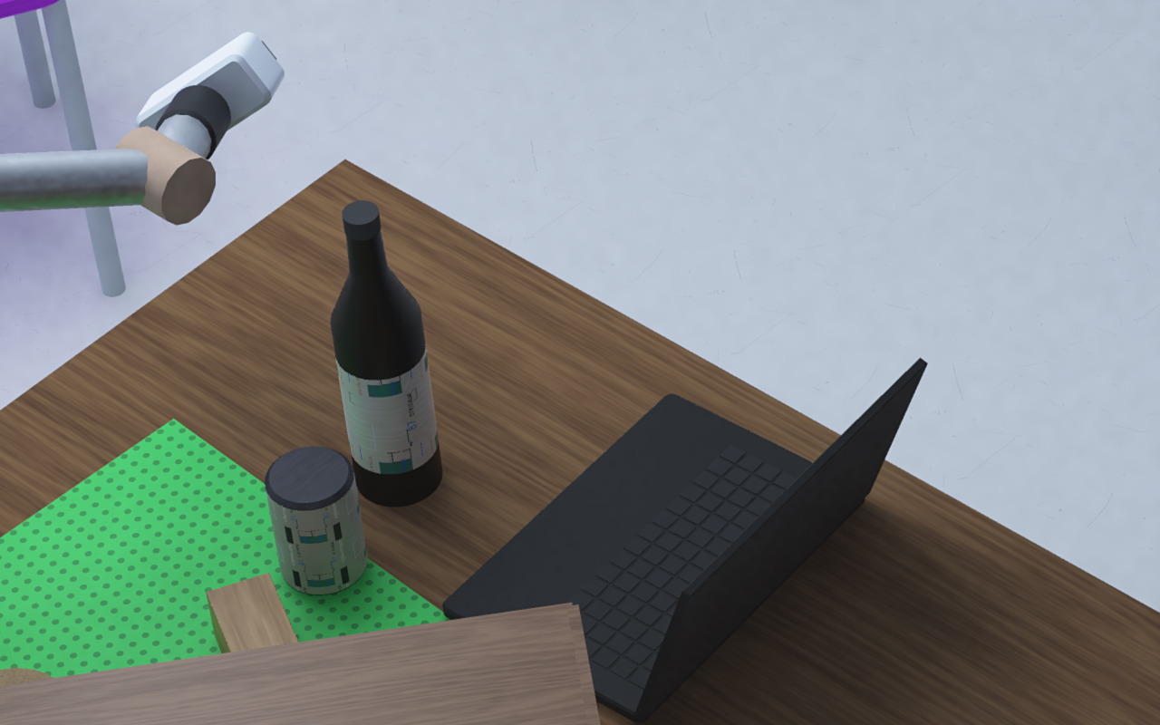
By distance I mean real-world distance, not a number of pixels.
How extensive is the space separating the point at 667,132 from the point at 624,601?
1.493m

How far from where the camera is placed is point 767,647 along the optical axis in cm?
295.5

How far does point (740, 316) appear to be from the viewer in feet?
13.606

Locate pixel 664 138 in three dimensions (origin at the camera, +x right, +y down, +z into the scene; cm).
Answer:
(10.3, -27.2, 439.0)

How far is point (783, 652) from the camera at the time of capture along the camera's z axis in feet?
9.680

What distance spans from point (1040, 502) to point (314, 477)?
116.7 cm

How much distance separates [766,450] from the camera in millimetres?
3102

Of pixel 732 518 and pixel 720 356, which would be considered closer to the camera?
pixel 732 518

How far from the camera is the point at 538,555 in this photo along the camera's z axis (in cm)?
303.0

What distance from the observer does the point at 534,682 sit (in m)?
2.648

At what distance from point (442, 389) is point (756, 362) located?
0.941 m

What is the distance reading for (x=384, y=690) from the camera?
104.45 inches

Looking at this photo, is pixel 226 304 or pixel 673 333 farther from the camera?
pixel 673 333

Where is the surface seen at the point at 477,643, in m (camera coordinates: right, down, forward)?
(-0.076, 0.208, 2.680)

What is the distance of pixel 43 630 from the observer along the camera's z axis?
9.922 feet

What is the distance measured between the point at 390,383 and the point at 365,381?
2.0cm

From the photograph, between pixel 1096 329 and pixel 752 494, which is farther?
pixel 1096 329
